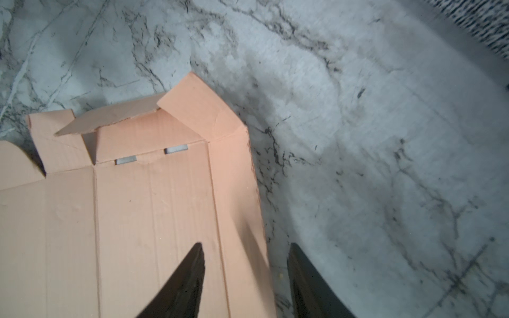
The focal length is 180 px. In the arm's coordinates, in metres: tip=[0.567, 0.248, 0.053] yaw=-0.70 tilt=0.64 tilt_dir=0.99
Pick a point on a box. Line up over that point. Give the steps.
Box: pixel (101, 226)
Where the gripper would land: (248, 240)
Offset right in the image ≈ -0.120 m
Offset up in the image ≈ 0.003 m
Image right, in the arm's axes = (cos(yaw), sin(yaw)) = (cos(-0.70), sin(-0.70)) = (0.765, -0.644)
Image up, in the arm's axes = (-sin(yaw), cos(yaw)) = (0.644, 0.765)
Move = offset right * image right + offset up * image up = -0.120 * (0.765, -0.644) + 0.003 * (0.644, 0.765) = (-0.090, 0.080) m
New position = tip + move = (0.567, 0.248) + (-0.090, 0.080) = (0.477, 0.328) m
Length of the move = sqrt((-0.090)^2 + 0.080^2) = 0.120 m
Lined up to begin with (within 0.02 m)? 0.120 >= 0.02, so no
